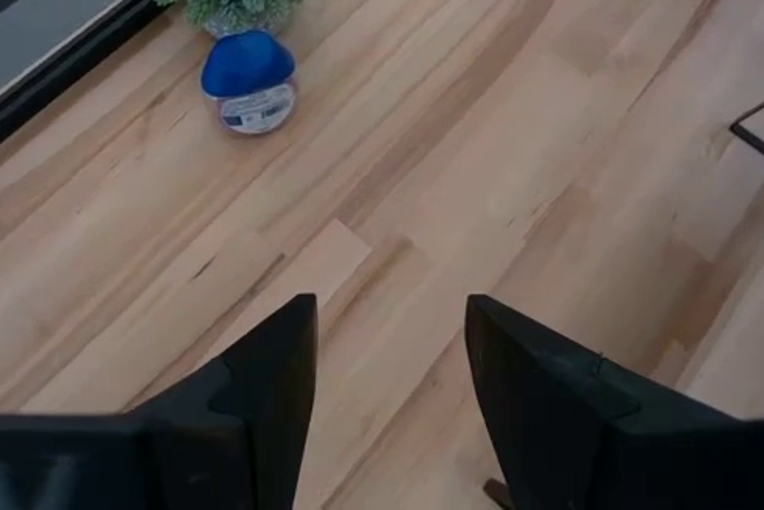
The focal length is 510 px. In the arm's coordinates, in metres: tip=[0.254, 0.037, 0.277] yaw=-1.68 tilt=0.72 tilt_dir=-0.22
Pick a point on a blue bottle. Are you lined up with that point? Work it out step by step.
Blue bottle: at (247, 80)
Where the gripper would land if it went straight down: (326, 396)
Offset right in the image: about -0.065 m
Offset up in the image: about 0.210 m
Image right, in the arm's axes = (cos(yaw), sin(yaw)) = (cos(-1.68), sin(-1.68)) = (-0.109, -0.994)
Image up, in the arm's axes = (-sin(yaw), cos(yaw)) = (0.994, -0.109)
Move = offset right * image right + offset up * image up = -0.065 * (-0.109, -0.994) + 0.210 * (0.994, -0.109) = (0.216, 0.042) m
Target = tip + move = (0.254, 0.037) + (0.216, 0.042) = (0.470, 0.079) m
Length of the move = sqrt(0.216^2 + 0.042^2) = 0.220 m
Lined up (within 0.02 m)? 0.220 >= 0.02, so no
